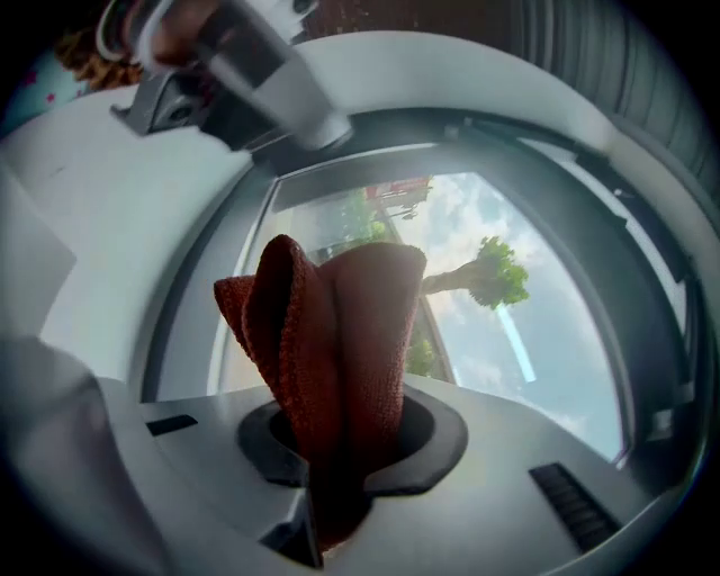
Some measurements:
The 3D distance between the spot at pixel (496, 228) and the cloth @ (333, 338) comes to 37.5 cm.
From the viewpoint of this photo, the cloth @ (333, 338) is 6.5 cm away.
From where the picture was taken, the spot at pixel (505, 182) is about 28.6 cm away.
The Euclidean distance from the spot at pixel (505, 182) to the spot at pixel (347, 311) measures 47.4 cm.
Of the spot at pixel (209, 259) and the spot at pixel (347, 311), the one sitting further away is the spot at pixel (209, 259).
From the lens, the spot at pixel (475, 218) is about 30.2 cm away.
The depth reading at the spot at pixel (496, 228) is 27.5 cm.
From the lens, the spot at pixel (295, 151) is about 44.3 cm away.
